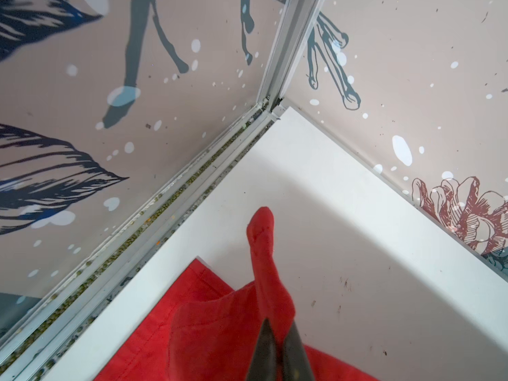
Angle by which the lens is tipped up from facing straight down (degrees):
30
